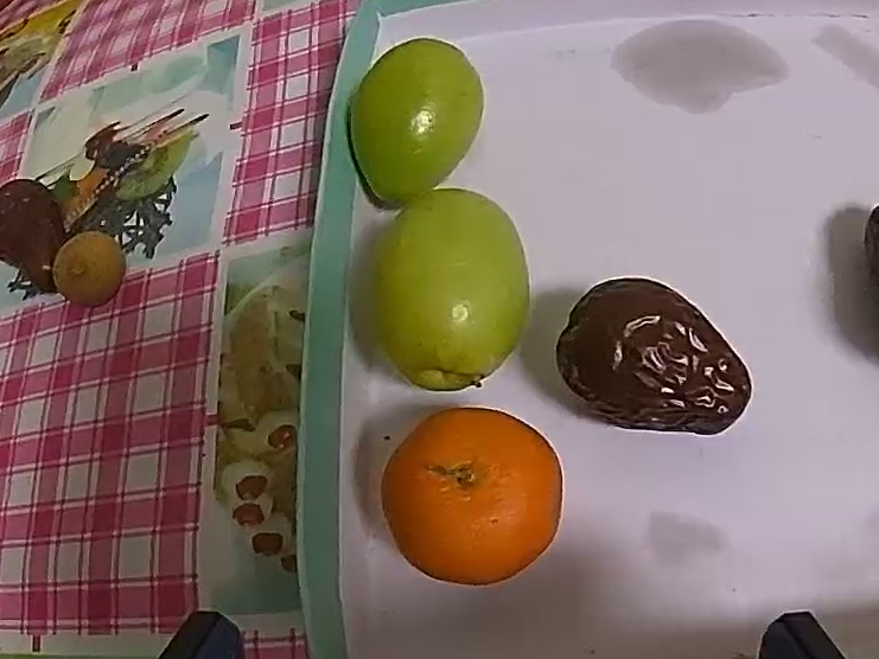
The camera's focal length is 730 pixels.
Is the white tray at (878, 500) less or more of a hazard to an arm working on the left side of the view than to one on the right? Less.
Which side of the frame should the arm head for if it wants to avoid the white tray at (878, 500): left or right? Left.
